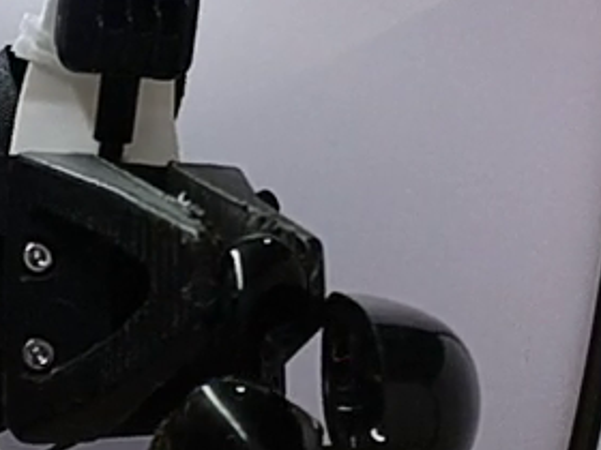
Measured from the camera, the point at 22,320 is 0.155 m away.
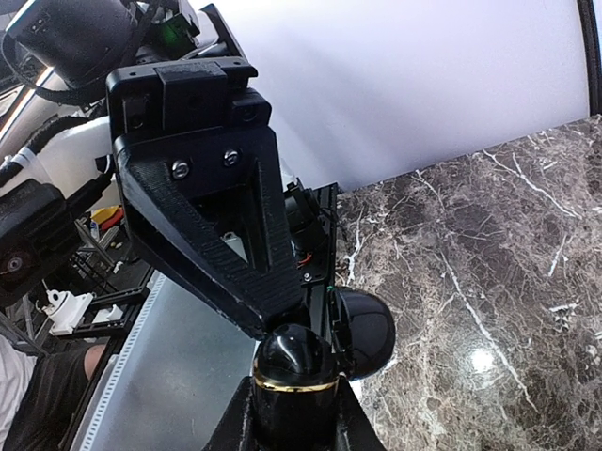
Measured from the camera, the point at 52,67 is 0.126 m away.
